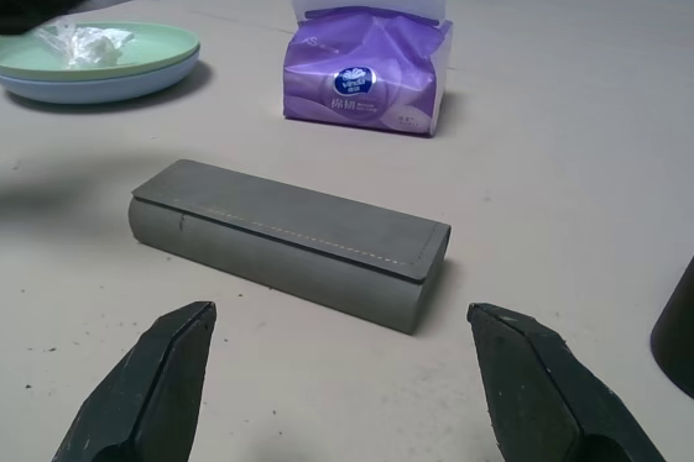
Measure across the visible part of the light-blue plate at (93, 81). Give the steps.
Physical size ≈ 14.7 cm
Opposite edges: (7, 89), (188, 73)
Size in the image = sqrt((188 - 7)^2 + (89 - 73)^2) = 182 px
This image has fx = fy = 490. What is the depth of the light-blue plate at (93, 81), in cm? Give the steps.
Depth = focal length * physical size / size in the image = 490 * 14.7 / 182 = 39.6 cm
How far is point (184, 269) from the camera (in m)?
0.234
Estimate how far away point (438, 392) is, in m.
0.179
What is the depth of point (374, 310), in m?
0.202
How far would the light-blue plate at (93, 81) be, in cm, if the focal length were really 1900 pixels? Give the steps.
Depth = focal length * physical size / size in the image = 1900 * 14.7 / 182 = 153.5 cm
